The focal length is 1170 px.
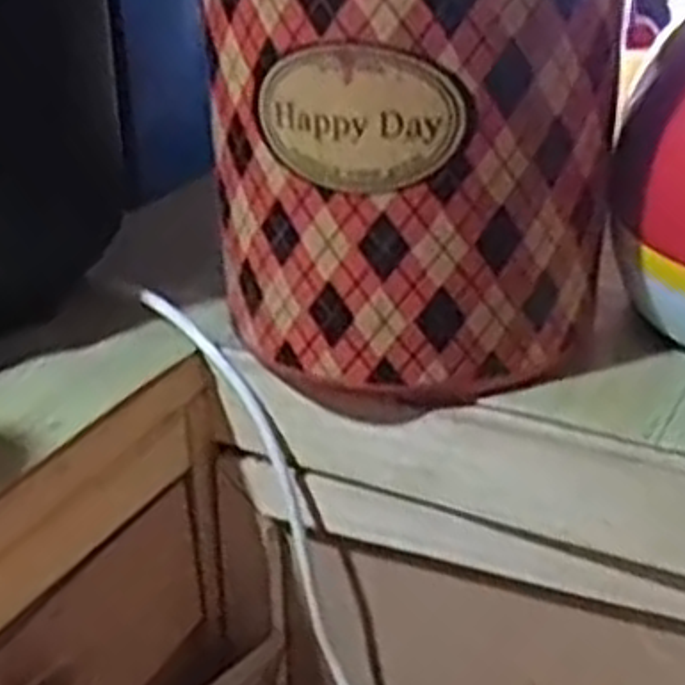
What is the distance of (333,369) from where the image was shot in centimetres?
75.7

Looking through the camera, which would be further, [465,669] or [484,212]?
[465,669]

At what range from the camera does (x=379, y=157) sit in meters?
0.679

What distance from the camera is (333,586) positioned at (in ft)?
2.922

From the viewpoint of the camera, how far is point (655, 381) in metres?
0.744

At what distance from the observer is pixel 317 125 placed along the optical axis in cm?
68.5

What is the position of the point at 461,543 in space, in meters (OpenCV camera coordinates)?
(0.083, 0.140, 0.805)

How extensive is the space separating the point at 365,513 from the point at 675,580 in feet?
0.710

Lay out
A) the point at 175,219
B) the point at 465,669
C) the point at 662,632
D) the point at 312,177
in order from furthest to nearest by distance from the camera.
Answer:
the point at 175,219, the point at 465,669, the point at 662,632, the point at 312,177

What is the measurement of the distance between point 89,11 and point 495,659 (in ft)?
1.785

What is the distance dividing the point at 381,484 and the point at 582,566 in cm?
14.7

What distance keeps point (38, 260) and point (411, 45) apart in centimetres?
35.3

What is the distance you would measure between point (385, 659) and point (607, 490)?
0.268 m

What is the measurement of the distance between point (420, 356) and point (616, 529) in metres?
0.166

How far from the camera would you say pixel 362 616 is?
896mm

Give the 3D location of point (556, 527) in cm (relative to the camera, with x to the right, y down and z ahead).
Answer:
(13.9, 12.1, 75.7)

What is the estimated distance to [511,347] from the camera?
0.754m

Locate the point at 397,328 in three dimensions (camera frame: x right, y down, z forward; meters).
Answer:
(0.034, -0.009, 0.730)

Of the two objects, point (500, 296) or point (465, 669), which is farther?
point (465, 669)

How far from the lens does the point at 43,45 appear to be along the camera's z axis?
2.526 ft

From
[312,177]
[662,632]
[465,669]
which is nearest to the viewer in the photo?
[312,177]

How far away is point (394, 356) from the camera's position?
739mm

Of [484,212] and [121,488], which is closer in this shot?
[484,212]
